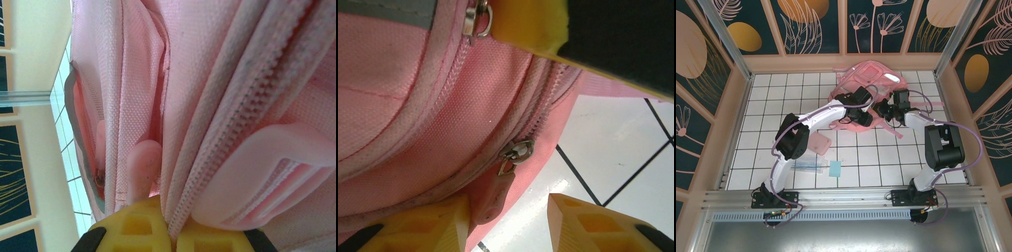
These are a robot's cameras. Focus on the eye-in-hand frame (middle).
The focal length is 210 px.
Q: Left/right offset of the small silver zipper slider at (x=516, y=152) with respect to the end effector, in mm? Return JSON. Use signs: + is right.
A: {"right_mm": 3}
